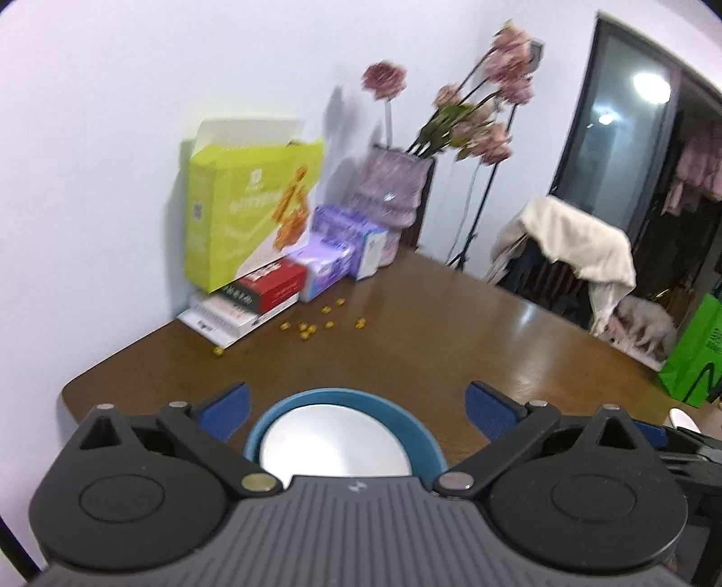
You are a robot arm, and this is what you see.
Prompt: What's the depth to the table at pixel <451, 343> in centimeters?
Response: approximately 53.3cm

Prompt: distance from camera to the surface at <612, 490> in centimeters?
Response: approximately 4.6cm

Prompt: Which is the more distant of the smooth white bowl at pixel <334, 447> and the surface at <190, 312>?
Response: the surface at <190, 312>

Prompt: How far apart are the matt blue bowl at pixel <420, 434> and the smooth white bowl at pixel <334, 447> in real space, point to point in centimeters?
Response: approximately 7.4cm

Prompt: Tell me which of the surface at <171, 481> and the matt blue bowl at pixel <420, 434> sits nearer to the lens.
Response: the surface at <171, 481>

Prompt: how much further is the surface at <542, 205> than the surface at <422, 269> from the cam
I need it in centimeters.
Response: approximately 51.5cm

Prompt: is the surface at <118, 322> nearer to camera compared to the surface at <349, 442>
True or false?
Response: false

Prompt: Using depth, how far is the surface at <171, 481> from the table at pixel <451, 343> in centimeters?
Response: approximately 51.6cm

